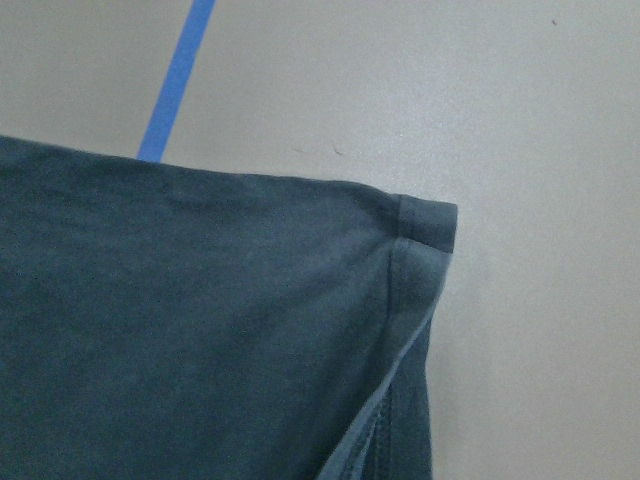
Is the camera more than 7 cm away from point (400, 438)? yes
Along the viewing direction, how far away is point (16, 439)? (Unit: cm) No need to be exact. 14 cm
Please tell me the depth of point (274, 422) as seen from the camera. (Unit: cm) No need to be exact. 16 cm
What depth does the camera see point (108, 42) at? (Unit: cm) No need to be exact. 21 cm
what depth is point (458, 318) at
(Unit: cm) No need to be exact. 19 cm
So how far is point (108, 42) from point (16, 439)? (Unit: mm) 163 mm
